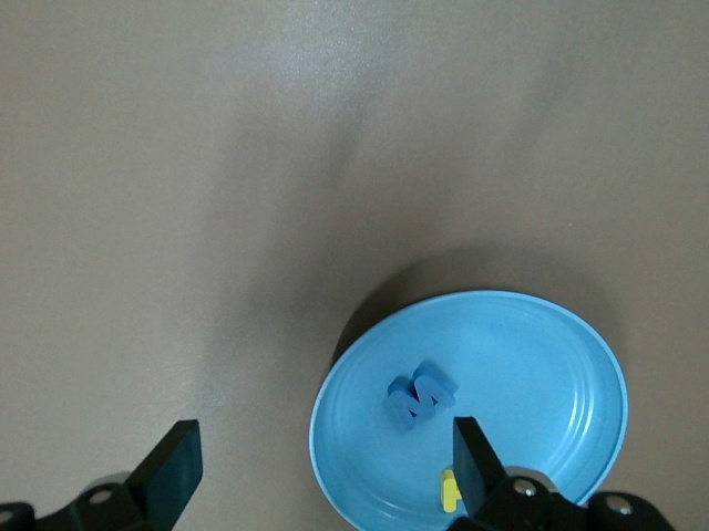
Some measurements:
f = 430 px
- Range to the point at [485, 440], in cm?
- Its depth is about 13.0 centimetres.
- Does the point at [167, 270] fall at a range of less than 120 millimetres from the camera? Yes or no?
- No.
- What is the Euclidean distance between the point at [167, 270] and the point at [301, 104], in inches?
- It comes to 4.8 inches.
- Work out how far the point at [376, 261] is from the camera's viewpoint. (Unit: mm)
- It's roughly 251 millimetres from the lens.
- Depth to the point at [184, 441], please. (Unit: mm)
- Its depth is about 134 millimetres.
